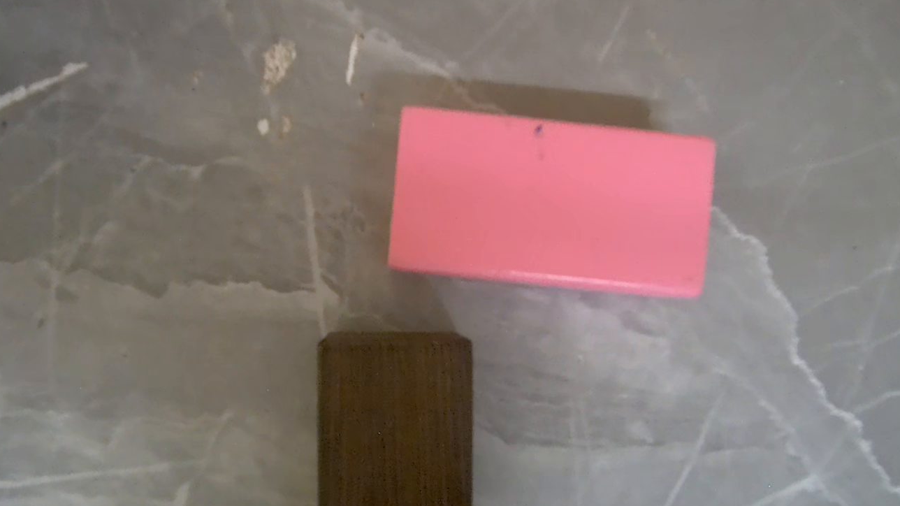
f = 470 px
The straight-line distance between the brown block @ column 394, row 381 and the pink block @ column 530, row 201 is 40 mm.
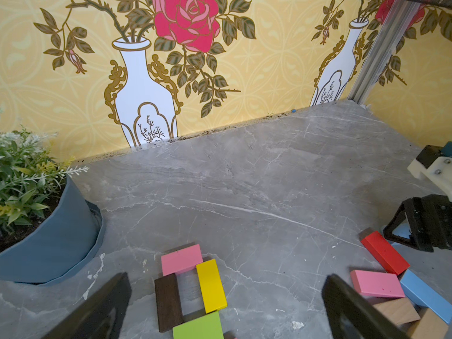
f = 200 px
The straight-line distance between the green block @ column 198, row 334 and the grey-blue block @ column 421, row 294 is 308 mm.
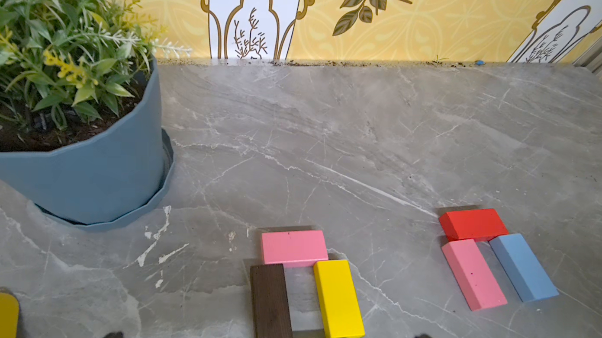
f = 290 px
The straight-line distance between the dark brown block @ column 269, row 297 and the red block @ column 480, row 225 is 237 mm.
